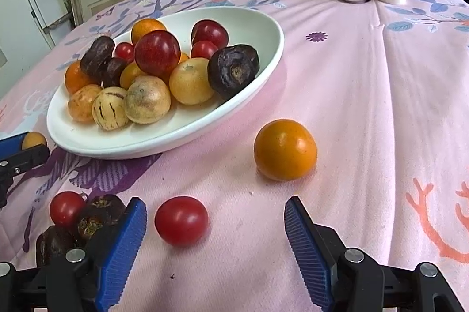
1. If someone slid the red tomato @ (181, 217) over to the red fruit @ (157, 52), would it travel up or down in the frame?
Up.
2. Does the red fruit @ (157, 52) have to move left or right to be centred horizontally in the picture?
Right.
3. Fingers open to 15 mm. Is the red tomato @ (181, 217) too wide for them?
Yes.
